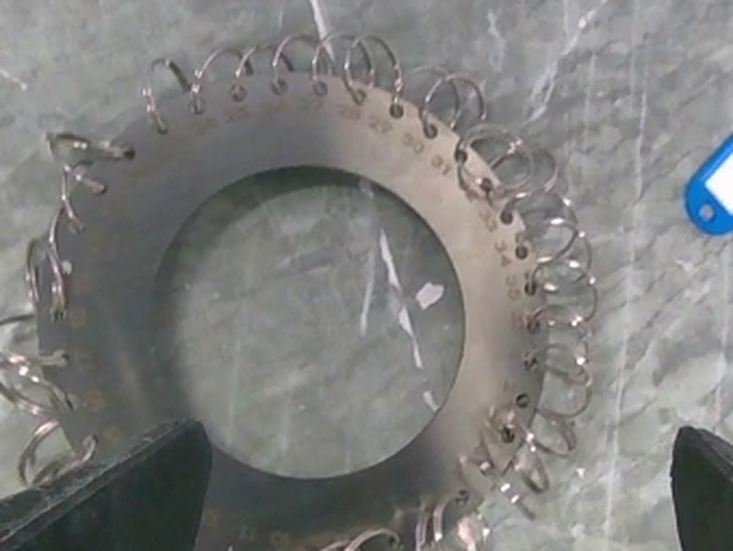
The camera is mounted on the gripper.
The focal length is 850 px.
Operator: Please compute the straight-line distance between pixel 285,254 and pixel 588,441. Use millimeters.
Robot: about 107 millimeters
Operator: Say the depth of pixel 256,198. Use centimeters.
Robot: about 25.2 centimeters
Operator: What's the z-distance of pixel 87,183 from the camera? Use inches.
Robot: about 9.0 inches
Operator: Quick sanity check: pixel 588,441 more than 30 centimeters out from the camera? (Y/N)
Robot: N
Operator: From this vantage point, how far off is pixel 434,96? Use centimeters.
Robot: about 26.6 centimeters
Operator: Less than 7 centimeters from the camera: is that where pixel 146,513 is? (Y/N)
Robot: N
